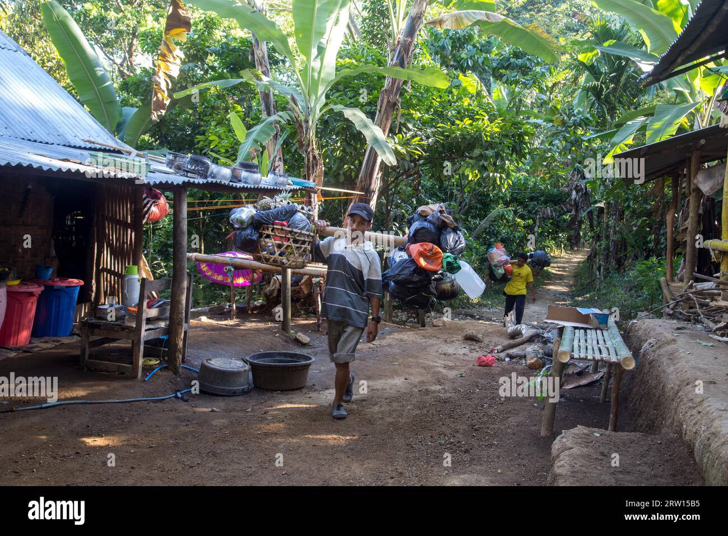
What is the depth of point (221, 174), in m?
6.703
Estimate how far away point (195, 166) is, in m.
6.461
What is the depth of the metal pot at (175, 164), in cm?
668.8
